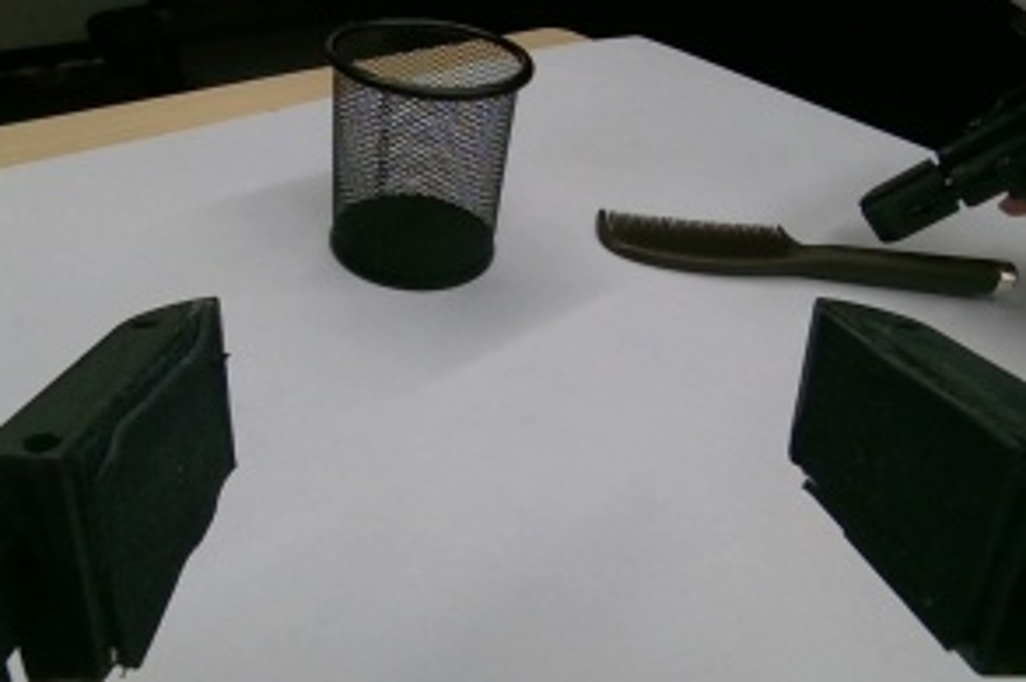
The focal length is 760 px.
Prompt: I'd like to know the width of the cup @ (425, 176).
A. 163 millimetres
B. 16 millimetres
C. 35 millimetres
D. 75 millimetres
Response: D

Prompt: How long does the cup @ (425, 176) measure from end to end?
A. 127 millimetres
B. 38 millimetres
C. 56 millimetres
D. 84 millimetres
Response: A

